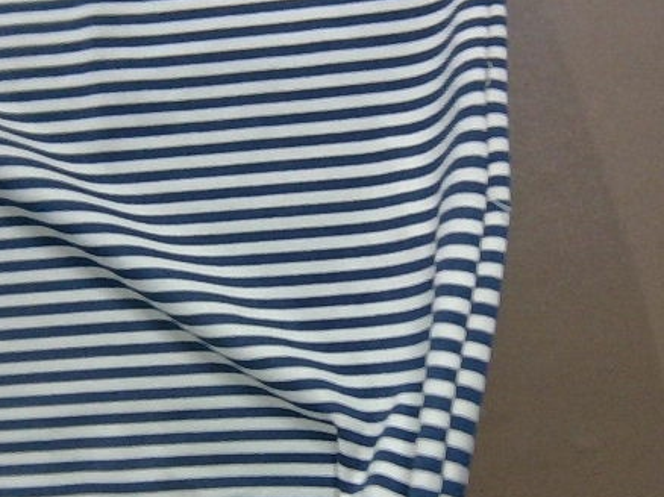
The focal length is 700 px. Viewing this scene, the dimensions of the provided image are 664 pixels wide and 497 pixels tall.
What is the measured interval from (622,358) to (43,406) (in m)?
0.156

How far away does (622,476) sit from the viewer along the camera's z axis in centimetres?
18.4

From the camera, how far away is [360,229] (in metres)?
0.190

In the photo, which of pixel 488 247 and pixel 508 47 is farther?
pixel 508 47

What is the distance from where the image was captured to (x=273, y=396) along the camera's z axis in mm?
183

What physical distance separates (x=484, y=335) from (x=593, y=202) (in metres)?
0.053

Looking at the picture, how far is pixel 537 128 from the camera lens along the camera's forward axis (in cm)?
19.2

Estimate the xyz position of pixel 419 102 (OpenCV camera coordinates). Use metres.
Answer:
(0.024, -0.040, 0.193)

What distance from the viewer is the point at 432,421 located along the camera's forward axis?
160 mm

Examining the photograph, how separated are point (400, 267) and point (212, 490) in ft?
0.253

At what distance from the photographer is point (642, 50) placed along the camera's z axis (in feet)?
0.633

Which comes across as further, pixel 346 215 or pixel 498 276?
pixel 346 215

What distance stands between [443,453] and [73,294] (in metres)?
0.107

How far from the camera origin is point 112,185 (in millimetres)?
195

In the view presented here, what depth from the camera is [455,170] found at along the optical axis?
181mm

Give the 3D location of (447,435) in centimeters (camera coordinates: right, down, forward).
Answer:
(2.7, 4.3, 15.9)

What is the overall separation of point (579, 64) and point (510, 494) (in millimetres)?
118

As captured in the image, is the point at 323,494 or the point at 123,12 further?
the point at 123,12

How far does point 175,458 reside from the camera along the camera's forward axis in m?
0.183

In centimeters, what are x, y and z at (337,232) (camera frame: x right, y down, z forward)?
(0.1, -0.4, 19.0)

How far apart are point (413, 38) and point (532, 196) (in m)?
0.054
